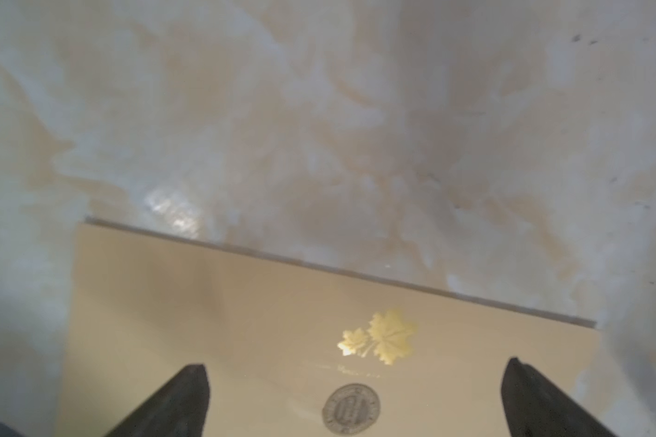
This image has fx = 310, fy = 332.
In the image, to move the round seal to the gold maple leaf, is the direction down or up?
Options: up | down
up

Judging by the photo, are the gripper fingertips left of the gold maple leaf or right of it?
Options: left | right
left

